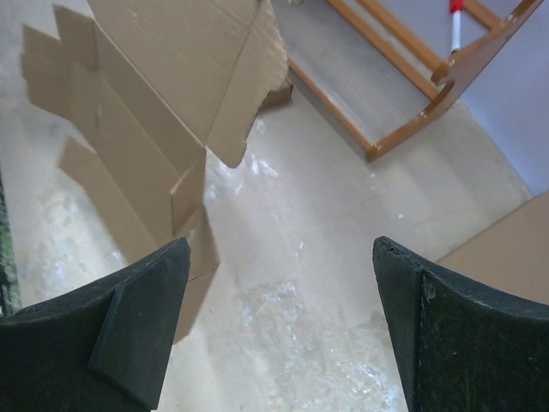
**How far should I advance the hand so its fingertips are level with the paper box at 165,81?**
It's 12.2 cm.

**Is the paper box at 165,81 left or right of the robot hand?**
Going by the photo, left.

